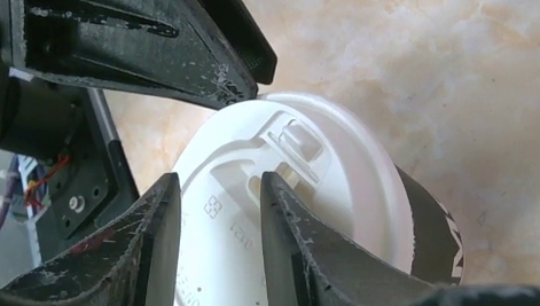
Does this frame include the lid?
yes
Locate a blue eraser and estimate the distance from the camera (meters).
blue eraser not found
